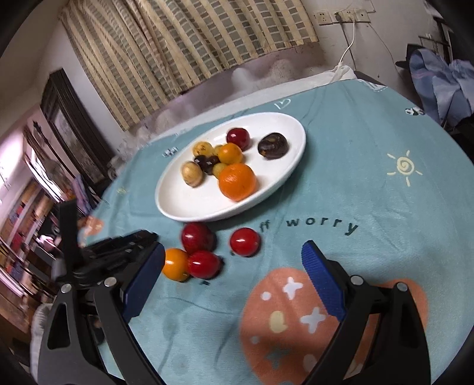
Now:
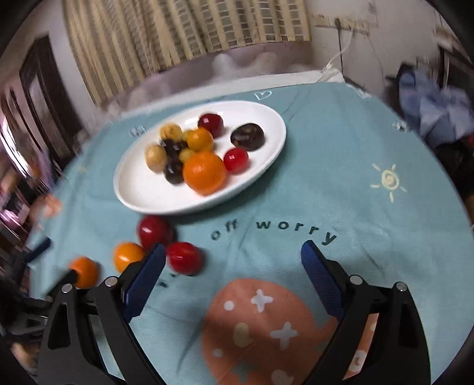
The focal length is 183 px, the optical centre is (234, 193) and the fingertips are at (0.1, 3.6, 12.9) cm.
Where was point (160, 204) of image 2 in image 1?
[199, 213]
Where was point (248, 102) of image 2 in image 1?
[270, 113]
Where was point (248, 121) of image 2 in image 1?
[271, 131]
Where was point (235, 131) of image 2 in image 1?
[260, 141]
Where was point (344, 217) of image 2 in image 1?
[364, 207]
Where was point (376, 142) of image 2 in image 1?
[390, 132]
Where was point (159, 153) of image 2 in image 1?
[194, 169]
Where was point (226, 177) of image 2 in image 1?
[256, 183]
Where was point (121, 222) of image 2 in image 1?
[165, 233]
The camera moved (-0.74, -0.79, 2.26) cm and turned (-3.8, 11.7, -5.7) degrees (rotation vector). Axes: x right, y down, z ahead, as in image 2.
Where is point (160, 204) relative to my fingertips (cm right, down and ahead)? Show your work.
Same point in image 1: (199, 213)
Lens distortion: small
With the camera's turn undone = (199, 213) rotated by (3.8, -11.7, 5.7) degrees = (157, 196)
Shift in y = 196 - 204 = -8 px, too small to triangulate
Depth by eye ≈ 21.0 cm
Right of the camera ≈ -9.0 cm
Down from the camera ≈ 1.4 cm
Offset = (right, down, depth) - fingertips = (-9.0, 1.4, 21.0) - (0.1, 3.6, 12.9) = (-9.1, -2.2, 8.1) cm
Between the fingers? no
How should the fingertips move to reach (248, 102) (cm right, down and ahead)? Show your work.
Same point in image 1: (270, 113)
Lens distortion: small
With the camera's turn undone = (270, 113) rotated by (3.8, -11.7, 5.7) degrees = (241, 102)
Shift in x = 241 - 248 = -7 px, too small to triangulate
Depth by eye ≈ 29.1 cm
Right of the camera ≈ 2.4 cm
Down from the camera ≈ -15.9 cm
Offset = (right, down, depth) - fingertips = (2.4, -15.9, 29.1) - (0.1, 3.6, 12.9) = (2.3, -19.5, 16.2) cm
Between the fingers? no
